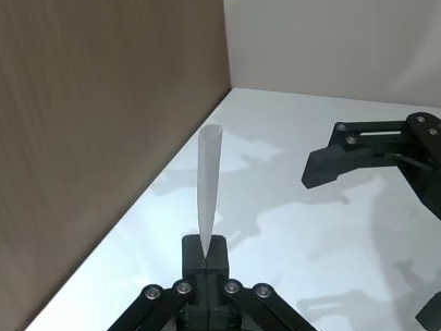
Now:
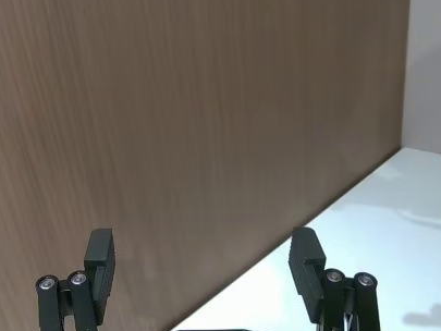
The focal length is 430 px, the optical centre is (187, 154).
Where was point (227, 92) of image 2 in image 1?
[38, 68]
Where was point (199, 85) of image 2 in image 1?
[2, 67]
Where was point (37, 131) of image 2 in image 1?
out of view
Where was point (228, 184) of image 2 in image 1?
[61, 164]
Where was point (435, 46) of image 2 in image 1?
out of view
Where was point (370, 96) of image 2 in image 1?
[196, 44]
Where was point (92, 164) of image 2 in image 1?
out of view
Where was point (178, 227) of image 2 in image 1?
[13, 222]
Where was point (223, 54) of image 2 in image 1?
[25, 28]
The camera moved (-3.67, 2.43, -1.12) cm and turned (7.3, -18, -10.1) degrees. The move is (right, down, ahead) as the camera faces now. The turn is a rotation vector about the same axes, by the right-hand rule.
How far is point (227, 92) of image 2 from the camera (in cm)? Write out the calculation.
Match in image 1: (38, 68)
Lens distortion: small
Without the rotation = (38, 68) rotated by (-7.3, 18, 10.1) degrees = (191, 115)
Shift in x = 191 − 227 = -36 px
Pixels from centre = 191 − 187 = 4 px
Depth = (focal length × move right − pixels from centre × move ahead) ÷ shift = (430 × (-3.67) − 4 × (-1.12)) ÷ (-36) = (-1578.1 − (-4.48)) ÷ (-36) = -1573.62 ÷ (-36) = 43.7 cm
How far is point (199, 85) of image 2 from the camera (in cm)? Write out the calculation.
Match in image 1: (2, 67)
Lens distortion: small
Without the rotation = (2, 67) rotated by (-7.3, 18, 10.1) degrees = (160, 110)
Shift in x = 160 − 199 = -39 px
Pixels from centre = 160 − 187 = -27 px
Depth = (focal length × move right − pixels from centre × move ahead) ÷ shift = (430 × (-3.67) − (-27) × (-1.12)) ÷ (-39) = (-1578.1 − 30.24) ÷ (-39) = -1608.34 ÷ (-39) = 41.2 cm
